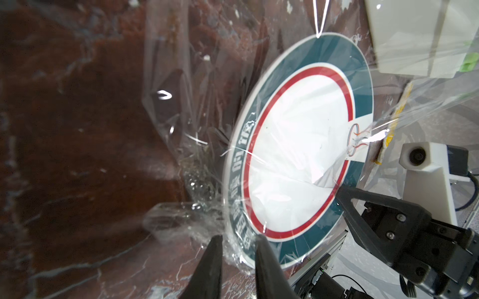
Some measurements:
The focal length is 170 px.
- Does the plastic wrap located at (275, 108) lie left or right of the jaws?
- Right.
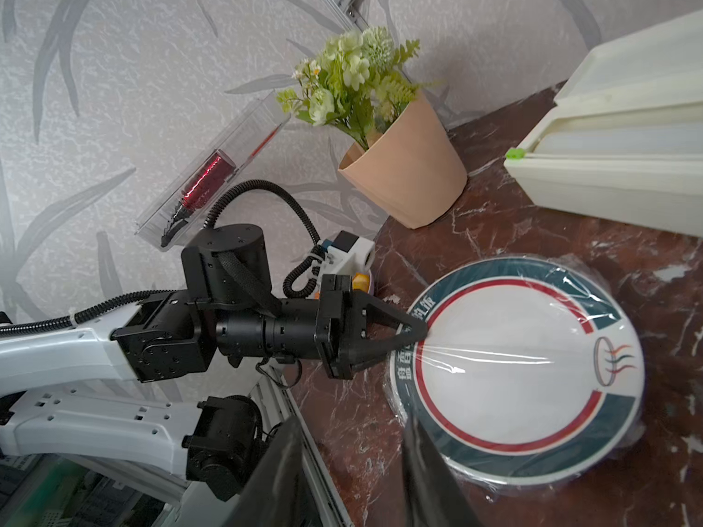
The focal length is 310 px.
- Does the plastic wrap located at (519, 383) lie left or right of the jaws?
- Right.
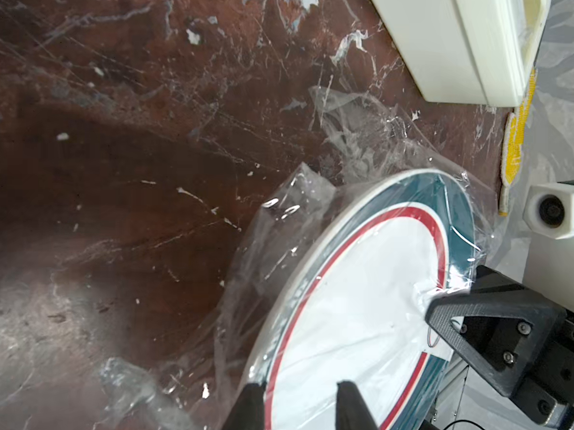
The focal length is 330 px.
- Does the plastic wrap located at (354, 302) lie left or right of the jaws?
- Right.
